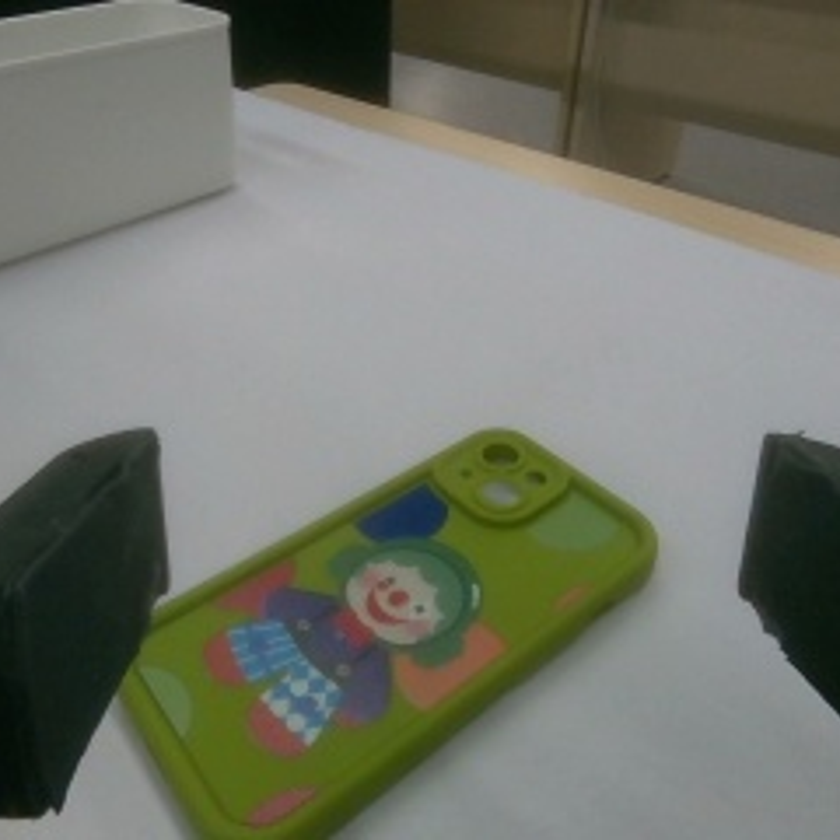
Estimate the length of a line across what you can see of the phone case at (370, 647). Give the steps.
Actual size ~ 15.2 cm
Opposite edges: (161, 769), (625, 500)
Size in pixels = sqrt((625 - 161)**2 + (769 - 500)**2) = 536 px
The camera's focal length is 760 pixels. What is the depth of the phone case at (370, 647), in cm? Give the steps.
Distance from the camera = focal length * actual size / size in pixels = 760 * 15.2 / 536 = 21.6 cm
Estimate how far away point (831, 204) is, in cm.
214.6
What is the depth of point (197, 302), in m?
0.364
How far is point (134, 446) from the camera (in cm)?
9.2
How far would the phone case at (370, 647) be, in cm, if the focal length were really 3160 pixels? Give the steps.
Distance from the camera = focal length * actual size / size in pixels = 3160 * 15.2 / 536 = 89.6 cm
